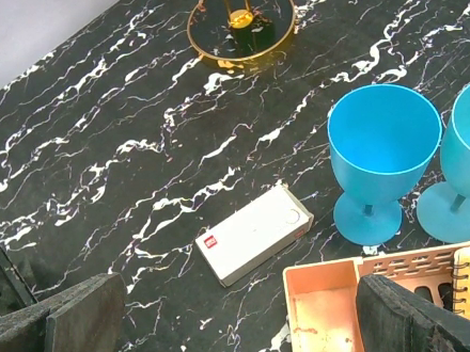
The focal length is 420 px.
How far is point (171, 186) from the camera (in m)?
0.53
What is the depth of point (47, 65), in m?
0.65
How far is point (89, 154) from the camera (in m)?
0.56
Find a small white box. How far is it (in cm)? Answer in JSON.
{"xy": [269, 224], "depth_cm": 44.4}
